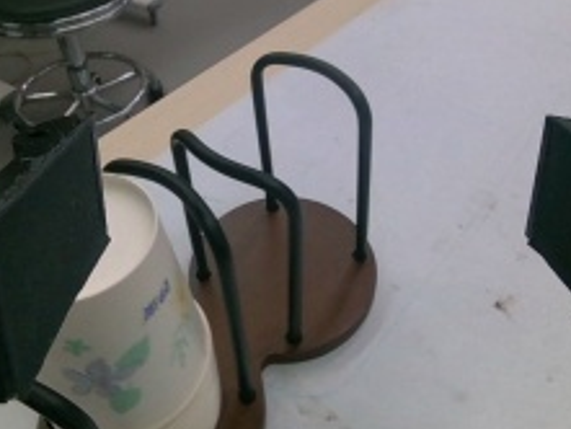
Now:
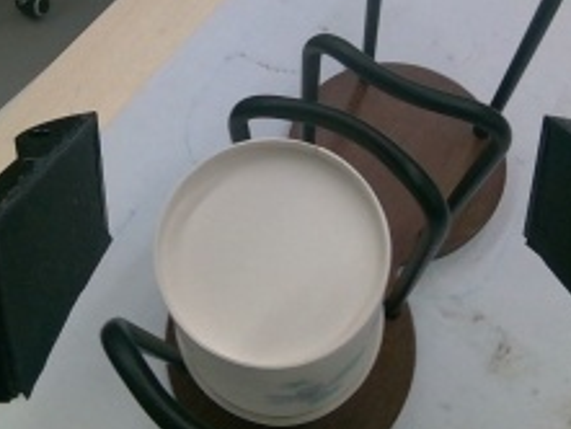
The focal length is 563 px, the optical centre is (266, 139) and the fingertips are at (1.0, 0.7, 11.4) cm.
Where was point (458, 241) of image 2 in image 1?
[322, 345]
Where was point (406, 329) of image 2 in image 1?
[258, 415]
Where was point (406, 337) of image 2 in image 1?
[256, 422]
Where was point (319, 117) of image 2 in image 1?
[166, 182]
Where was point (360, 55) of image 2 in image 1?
[207, 150]
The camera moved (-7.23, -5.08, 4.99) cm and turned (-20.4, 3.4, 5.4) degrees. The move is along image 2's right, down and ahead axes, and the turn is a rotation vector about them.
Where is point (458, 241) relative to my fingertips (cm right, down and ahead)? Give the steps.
Same point in image 1: (322, 345)
Lens distortion: small
Corrected for the turn = (322, 345) rotated by (20.4, -3.4, -5.4) degrees = (295, 132)
Shift in x = 295 - 458 = -163 px
Pixels from centre = 295 - 266 = 29 px
Depth = (focal length * move right - pixels from centre * move ahead) / shift = (563 * (-7.23) - 29 * 4.99) / (-163) = (-4070.49 - 144.71) / (-163) = -4215.2 / (-163) = 25.9 cm
Right of the camera = (x - centre x) * depth / focal length = (458 - 266) * 25.9 / 563 = 8.8 cm
Down from the camera = (y - centre y) * depth / focal length = (241 - 139) * 25.9 / 563 = 4.7 cm
From the fingertips = (right, down, depth) - fingertips = (8.8, 4.7, 25.9) - (1.0, 0.7, 11.4) = (7.8, 4.0, 14.5) cm
Is that point where the fingertips would close? no
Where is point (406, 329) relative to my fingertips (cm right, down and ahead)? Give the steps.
Same point in image 1: (258, 415)
Lens distortion: small
Corrected for the turn = (258, 415) rotated by (20.4, -3.4, -5.4) degrees = (241, 197)
Shift in x = 241 - 406 = -165 px
Pixels from centre = 241 - 266 = -25 px
Depth = (focal length * move right - pixels from centre * move ahead) / shift = (563 * (-7.23) - (-25) * 4.99) / (-165) = (-4070.49 - (-124.75)) / (-165) = -3945.74 / (-165) = 23.9 cm
Right of the camera = (x - centre x) * depth / focal length = (406 - 266) * 23.9 / 563 = 5.9 cm
Down from the camera = (y - centre y) * depth / focal length = (329 - 139) * 23.9 / 563 = 8.1 cm
From the fingertips = (right, down, depth) - fingertips = (5.9, 8.1, 23.9) - (1.0, 0.7, 11.4) = (4.9, 7.4, 12.5) cm
Is that point where the fingertips would close? no
